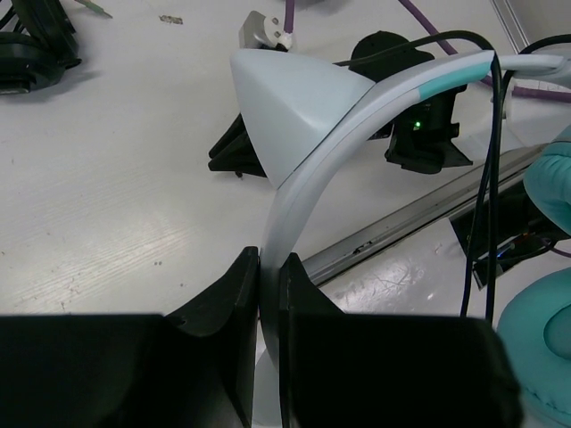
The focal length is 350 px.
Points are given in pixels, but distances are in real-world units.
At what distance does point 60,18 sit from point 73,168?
0.171 m

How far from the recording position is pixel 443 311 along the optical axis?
20.75 inches

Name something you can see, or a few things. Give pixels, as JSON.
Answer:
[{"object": "thin black cable", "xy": [487, 174]}]

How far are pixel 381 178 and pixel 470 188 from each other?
16.4 cm

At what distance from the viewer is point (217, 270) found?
461mm

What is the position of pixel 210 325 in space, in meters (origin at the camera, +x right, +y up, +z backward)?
(-0.016, -0.023, -0.074)

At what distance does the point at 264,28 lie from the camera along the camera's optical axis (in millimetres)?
285

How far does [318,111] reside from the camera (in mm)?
110

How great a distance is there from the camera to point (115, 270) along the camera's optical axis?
0.431 meters

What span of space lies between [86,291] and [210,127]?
0.260m

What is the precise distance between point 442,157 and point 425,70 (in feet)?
0.897

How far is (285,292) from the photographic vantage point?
0.320 ft

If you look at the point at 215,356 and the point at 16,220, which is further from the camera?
the point at 16,220

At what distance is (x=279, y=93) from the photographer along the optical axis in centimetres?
11.3

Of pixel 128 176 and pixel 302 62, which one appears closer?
pixel 302 62

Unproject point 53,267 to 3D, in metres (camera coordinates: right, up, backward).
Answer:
(-0.278, -0.061, -0.415)

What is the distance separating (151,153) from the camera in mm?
458

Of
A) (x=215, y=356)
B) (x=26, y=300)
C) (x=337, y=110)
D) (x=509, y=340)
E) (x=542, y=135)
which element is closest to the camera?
(x=215, y=356)
